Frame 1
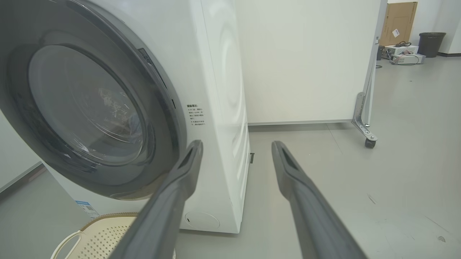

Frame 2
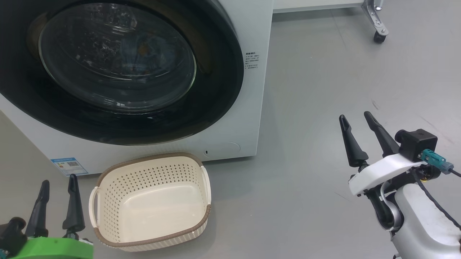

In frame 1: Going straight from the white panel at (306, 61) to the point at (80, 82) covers 81.2 centimeters.
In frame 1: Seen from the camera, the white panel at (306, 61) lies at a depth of 79.4 centimeters.
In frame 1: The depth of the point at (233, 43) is 52.1 centimeters.
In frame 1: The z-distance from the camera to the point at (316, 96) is 86.9 centimeters.
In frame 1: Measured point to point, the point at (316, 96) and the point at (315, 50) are 21.9 centimeters apart.
